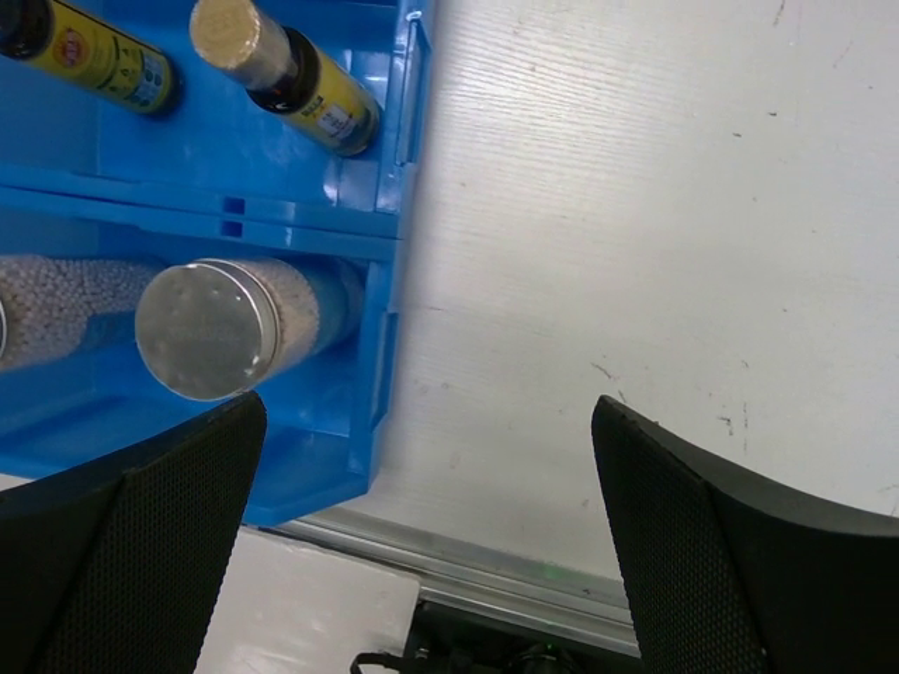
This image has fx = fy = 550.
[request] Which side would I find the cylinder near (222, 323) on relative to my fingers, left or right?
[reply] left
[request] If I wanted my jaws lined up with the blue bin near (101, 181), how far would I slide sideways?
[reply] 6.3 inches to the left
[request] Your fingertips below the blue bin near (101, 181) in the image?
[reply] yes
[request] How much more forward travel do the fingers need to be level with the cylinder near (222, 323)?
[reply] 2.4 inches
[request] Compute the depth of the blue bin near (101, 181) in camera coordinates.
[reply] 10.1 inches
